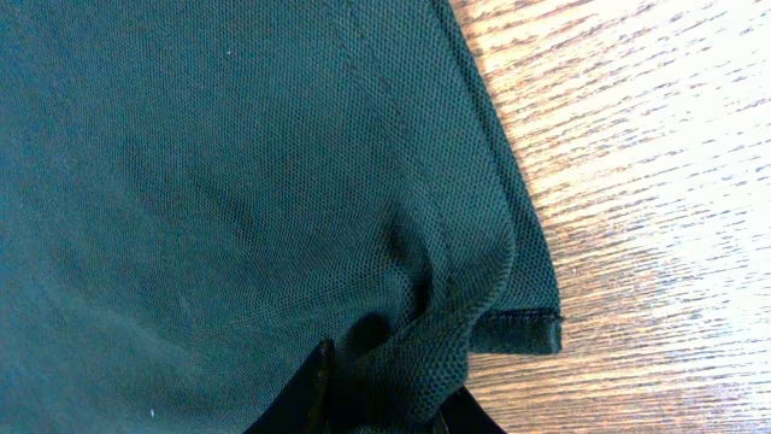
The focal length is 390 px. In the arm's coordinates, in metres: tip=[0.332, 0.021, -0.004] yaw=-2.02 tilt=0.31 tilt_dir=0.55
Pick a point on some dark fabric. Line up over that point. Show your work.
Dark fabric: pixel (266, 203)
Spot straight below the gripper: (381, 359)
Error right in the picture: about -0.033 m
Error up in the picture: about 0.035 m
Picture right, in the arm's axes = (cos(yaw), sin(yaw)) = (cos(-2.02), sin(-2.02)) = (-0.434, -0.901)
Picture up, in the arm's axes = (-sin(yaw), cos(yaw)) = (0.901, -0.434)
Move = error right * picture right + error up * picture up = -0.033 * (-0.434, -0.901) + 0.035 * (0.901, -0.434) = (0.046, 0.015) m
New position = tip + move = (0.332, 0.021) + (0.046, 0.015) = (0.378, 0.036) m
Distance to move = sqrt(0.046^2 + 0.015^2) = 0.048 m
Lined up before the move (within 0.02 m)? 0.048 >= 0.02, so no
